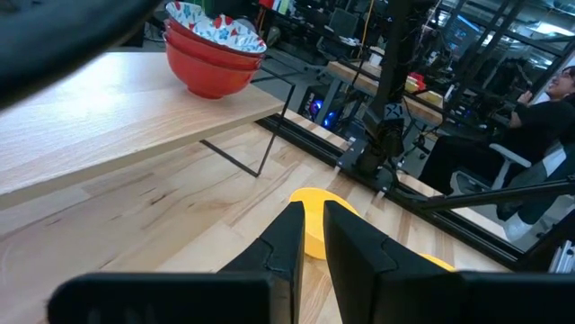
Give the depth of the spot at pixel (310,148) relative to the camera. Give it in m. Roughly is fine. Answer in a sentence.
Answer: Its depth is about 0.68 meters.
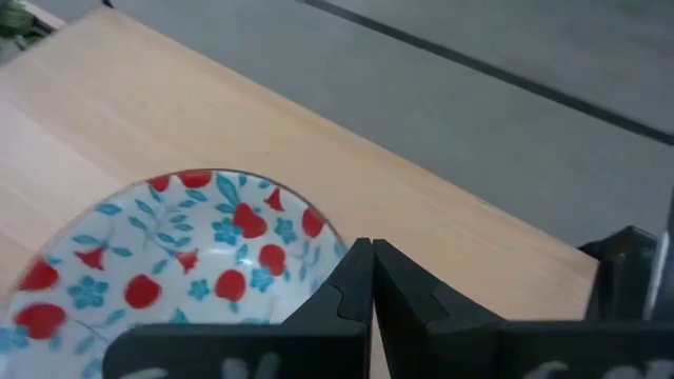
Give the depth of the spot at pixel (136,111) relative to the camera. Give it in m. Roughly is fine. Answer in a sentence.
Answer: Its depth is about 0.22 meters.
